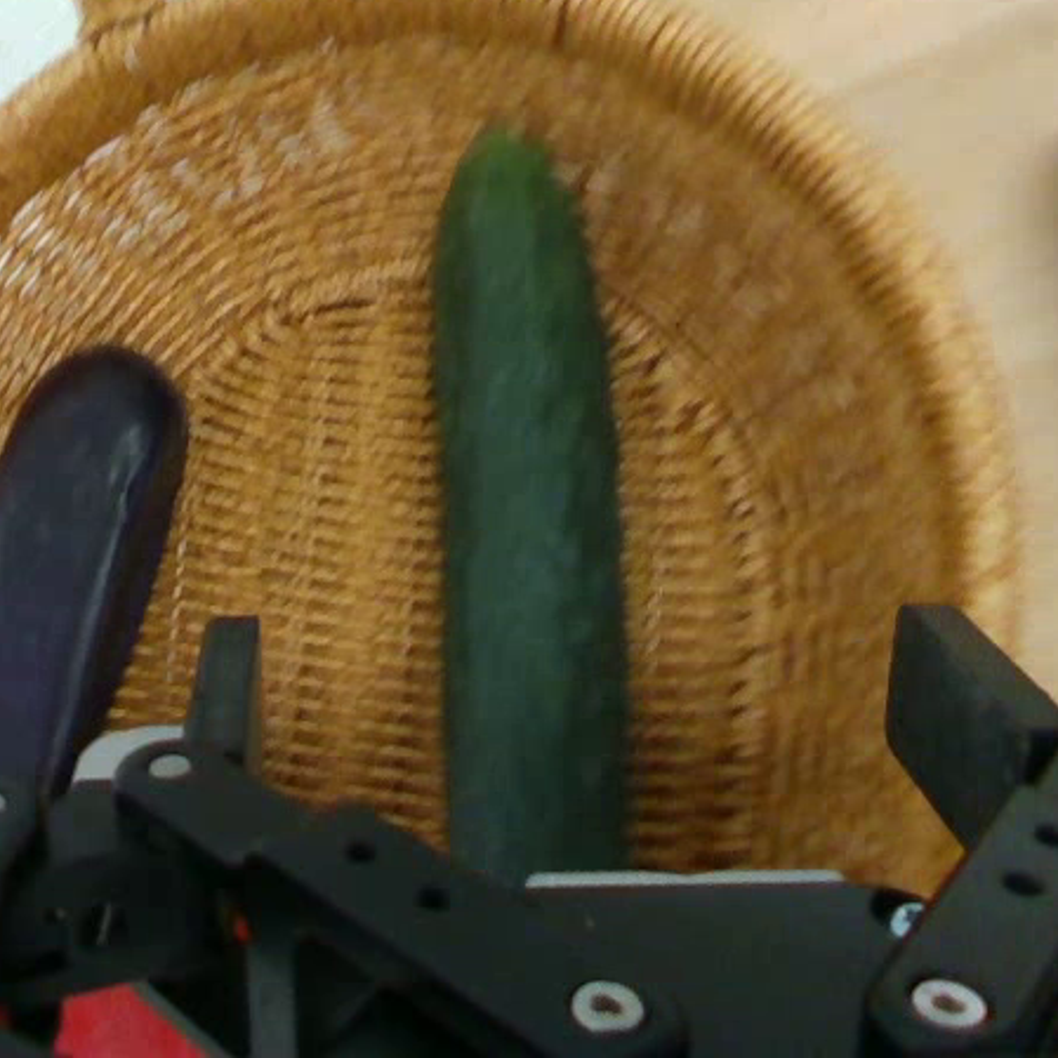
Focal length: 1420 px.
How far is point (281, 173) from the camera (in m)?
0.34
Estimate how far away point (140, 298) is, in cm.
35.6
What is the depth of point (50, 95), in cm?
30.7
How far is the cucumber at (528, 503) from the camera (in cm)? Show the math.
Physical size: about 3.5 cm
Edge pixels: (444, 505), (619, 501)
Apparent size = sqrt((619 - 444)^2 + (505 - 501)^2) = 175 px
Distance = focal length * physical size / apparent size = 1420 * 3.5 / 175 = 28.4 cm
